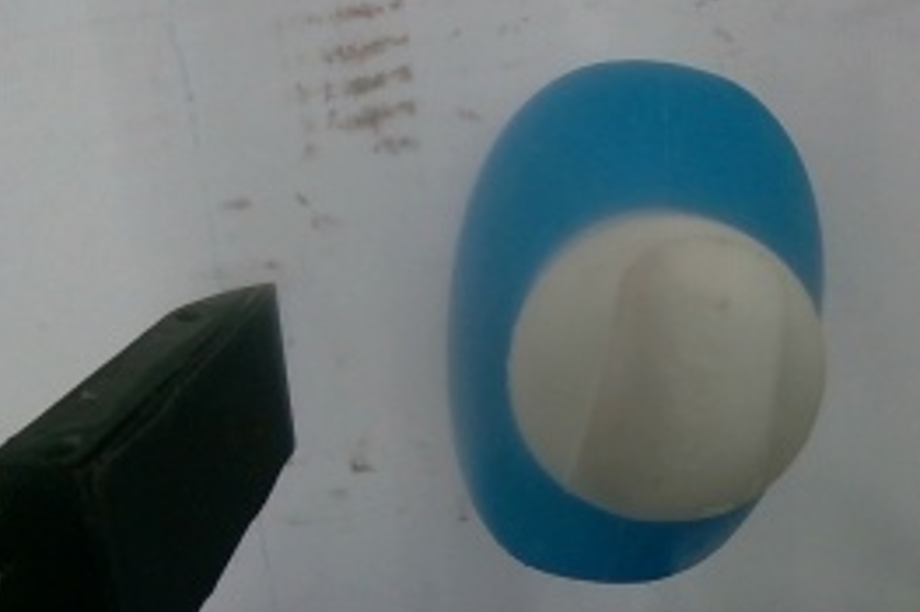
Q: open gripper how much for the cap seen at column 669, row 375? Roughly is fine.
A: About 3 centimetres.
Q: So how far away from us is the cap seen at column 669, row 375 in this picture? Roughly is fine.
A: 7 centimetres.
